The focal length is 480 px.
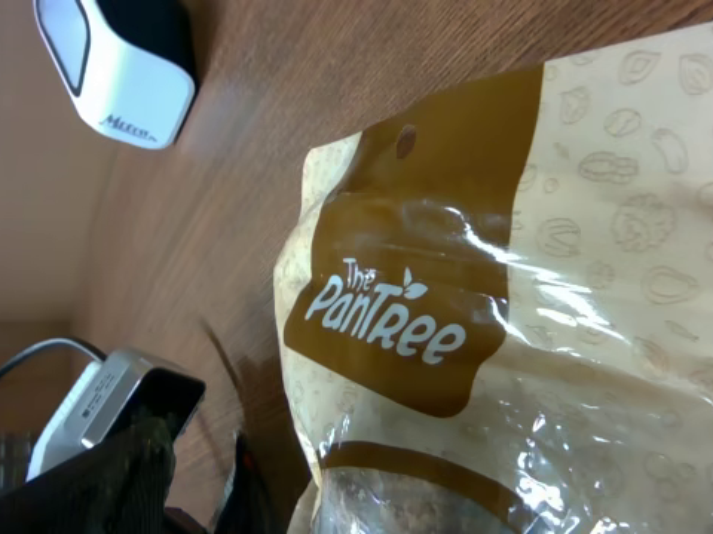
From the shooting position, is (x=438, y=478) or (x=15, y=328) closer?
(x=438, y=478)

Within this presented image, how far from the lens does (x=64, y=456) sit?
189 millimetres

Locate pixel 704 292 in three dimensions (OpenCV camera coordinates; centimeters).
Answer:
(5.3, 0.4, 6.9)

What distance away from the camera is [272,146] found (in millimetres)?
217

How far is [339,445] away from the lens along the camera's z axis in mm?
116

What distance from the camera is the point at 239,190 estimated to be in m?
0.245

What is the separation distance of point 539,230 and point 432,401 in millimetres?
41

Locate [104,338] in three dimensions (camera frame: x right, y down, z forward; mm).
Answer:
(-258, 74, 520)

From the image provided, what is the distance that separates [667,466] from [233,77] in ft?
0.833

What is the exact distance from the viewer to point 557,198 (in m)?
0.086

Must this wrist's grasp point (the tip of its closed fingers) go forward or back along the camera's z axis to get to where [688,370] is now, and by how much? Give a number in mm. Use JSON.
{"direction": "back", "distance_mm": 25}

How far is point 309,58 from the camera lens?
19.4 cm

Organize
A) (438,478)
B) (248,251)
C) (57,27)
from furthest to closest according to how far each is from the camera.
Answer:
(57,27) → (248,251) → (438,478)

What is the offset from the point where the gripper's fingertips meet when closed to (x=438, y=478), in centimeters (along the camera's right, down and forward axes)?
(0.9, 0.8, 0.2)

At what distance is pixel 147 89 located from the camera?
0.312 metres

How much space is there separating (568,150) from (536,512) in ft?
0.217

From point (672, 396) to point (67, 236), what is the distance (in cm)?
75.0

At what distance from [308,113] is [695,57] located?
142mm

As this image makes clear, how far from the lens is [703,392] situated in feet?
0.224

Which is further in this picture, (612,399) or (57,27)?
(57,27)

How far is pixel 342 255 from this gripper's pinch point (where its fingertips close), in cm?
5.2

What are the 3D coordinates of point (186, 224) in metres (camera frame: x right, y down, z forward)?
(-0.106, -0.027, 0.314)

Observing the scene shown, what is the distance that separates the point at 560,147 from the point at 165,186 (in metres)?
0.321

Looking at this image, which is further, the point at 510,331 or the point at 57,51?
the point at 57,51

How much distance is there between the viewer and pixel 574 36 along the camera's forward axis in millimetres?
100

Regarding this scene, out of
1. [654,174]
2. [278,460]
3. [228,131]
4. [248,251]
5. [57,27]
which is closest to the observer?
[654,174]

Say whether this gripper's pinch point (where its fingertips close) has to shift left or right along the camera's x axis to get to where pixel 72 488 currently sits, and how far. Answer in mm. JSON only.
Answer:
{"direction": "left", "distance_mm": 48}
